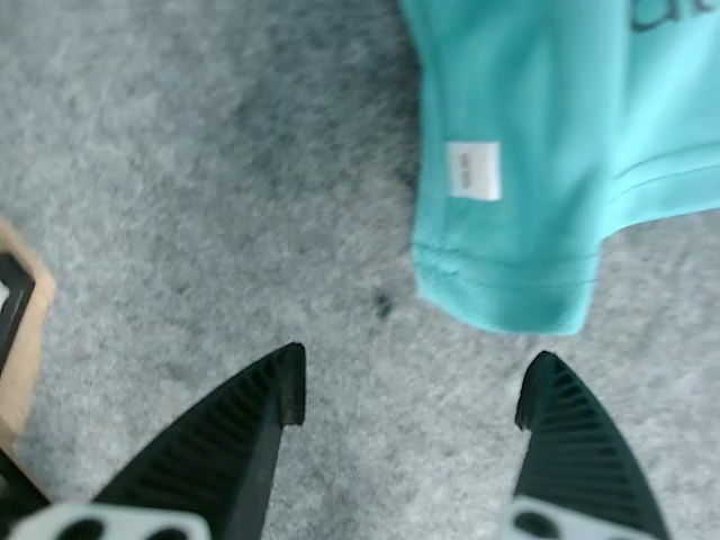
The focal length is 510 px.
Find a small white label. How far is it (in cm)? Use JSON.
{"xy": [473, 171], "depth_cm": 15.5}
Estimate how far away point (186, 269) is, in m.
0.167
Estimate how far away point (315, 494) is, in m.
0.185
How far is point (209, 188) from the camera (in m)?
0.162
